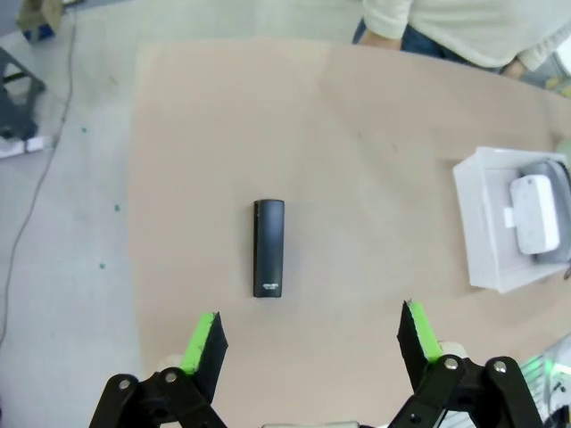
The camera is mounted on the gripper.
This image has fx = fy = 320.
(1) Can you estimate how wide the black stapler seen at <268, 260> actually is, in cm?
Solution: 3.4 centimetres
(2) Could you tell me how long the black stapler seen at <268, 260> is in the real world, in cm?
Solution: 11.0 centimetres
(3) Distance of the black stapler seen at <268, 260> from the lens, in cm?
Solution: 35.3 centimetres
